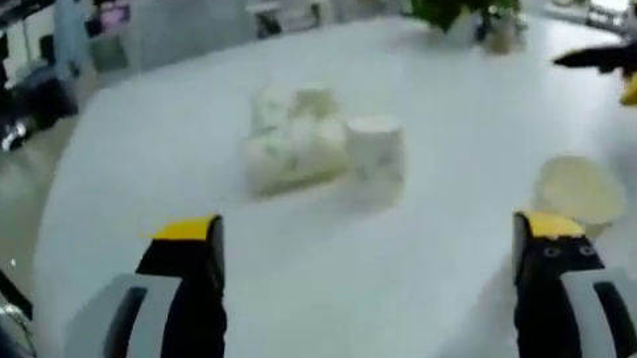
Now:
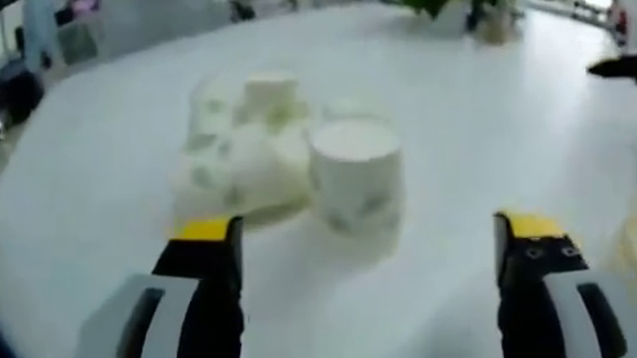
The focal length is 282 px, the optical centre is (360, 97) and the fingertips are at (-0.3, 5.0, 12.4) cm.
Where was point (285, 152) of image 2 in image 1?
[326, 134]
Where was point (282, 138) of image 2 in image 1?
[324, 125]
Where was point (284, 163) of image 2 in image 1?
[325, 144]
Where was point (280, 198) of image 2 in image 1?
[322, 167]
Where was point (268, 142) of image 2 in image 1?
[314, 128]
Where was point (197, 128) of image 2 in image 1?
[260, 120]
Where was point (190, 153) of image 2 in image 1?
[257, 138]
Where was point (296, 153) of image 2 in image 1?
[334, 135]
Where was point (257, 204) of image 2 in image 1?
[306, 171]
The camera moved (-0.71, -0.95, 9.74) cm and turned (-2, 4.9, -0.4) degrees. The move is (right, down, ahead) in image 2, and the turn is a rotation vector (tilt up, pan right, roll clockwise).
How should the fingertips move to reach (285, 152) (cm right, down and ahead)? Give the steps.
In image 1: (326, 134)
Lens distortion: small
Without the rotation = (326, 134) rotated by (2, -4.9, 0.4) degrees = (301, 124)
Shift in y = 124 - 152 = -28 px
Pixels from centre = 124 - 97 = 27 px
Depth = (focal length * move down - pixels from centre * move ahead) / shift = (282 * (-0.95) - 27 * 9.74) / (-28) = (-267.9 - 262.98) / (-28) = -530.88 / (-28) = 19.0 cm
Right of the camera ≈ -5.2 cm
Down from the camera ≈ 3.8 cm
From the fingertips = (right, down, depth) - fingertips = (-5.2, 3.8, 19.0) - (-0.3, 5.0, 12.4) = (-4.9, -1.2, 6.6) cm
Would the fingertips close on that exact spot? no
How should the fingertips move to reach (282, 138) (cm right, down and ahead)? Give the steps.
In image 1: (324, 125)
Lens distortion: small
Without the rotation = (324, 125) rotated by (2, -4.9, 0.4) degrees = (299, 115)
Shift in y = 115 - 138 = -23 px
Pixels from centre = 115 - 97 = 18 px
Depth = (focal length * move down - pixels from centre * move ahead) / shift = (282 * (-0.95) - 18 * 9.74) / (-23) = (-267.9 - 175.32) / (-23) = -443.22 / (-23) = 19.3 cm
Right of the camera ≈ -5.5 cm
Down from the camera ≈ 2.9 cm
From the fingertips = (right, down, depth) - fingertips = (-5.5, 2.9, 19.3) - (-0.3, 5.0, 12.4) = (-5.2, -2.1, 6.9) cm
Would the fingertips close on that exact spot? no
